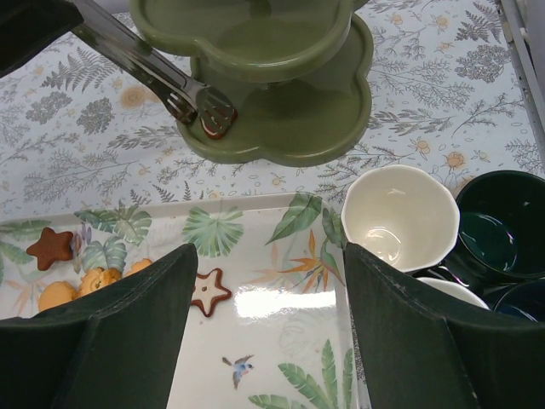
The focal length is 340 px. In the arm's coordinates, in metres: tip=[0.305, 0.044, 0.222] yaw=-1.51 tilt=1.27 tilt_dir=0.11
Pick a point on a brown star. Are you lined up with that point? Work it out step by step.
Brown star: at (52, 249)
Spot straight below the gripper: (305, 305)
Gap right in the picture: about -0.289 m
Gap up in the picture: about 0.064 m
Picture right, in the arm's axes = (cos(yaw), sin(yaw)) = (cos(-1.51), sin(-1.51)) = (0.061, -0.998)
Picture up, in the arm's axes = (-sin(yaw), cos(yaw)) = (0.998, 0.061)
Move = gap right * picture right + gap up * picture up = -0.289 * (0.061, -0.998) + 0.064 * (0.998, 0.061) = (0.046, 0.292) m
Target = tip + move = (0.305, 0.044) + (0.046, 0.292) = (0.351, 0.336) m
Distance to move = sqrt(0.046^2 + 0.292^2) = 0.296 m
Lined up (within 0.02 m)? 0.296 >= 0.02, so no
